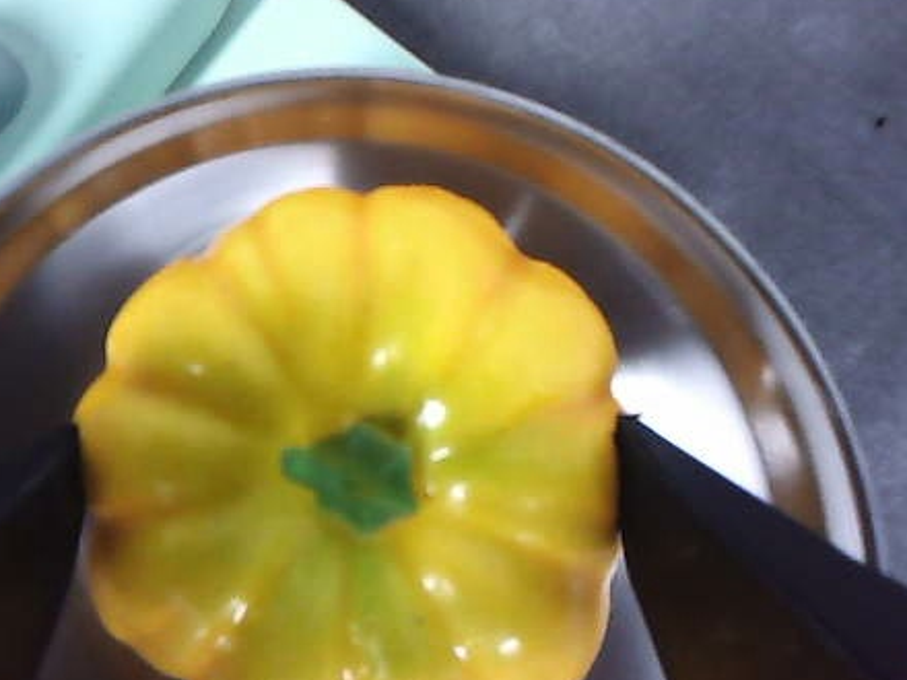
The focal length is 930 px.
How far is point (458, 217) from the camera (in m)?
0.115
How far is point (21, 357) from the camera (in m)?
0.157
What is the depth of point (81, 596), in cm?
18.5
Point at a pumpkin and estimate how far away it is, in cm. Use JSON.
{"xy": [361, 450], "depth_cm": 10.3}
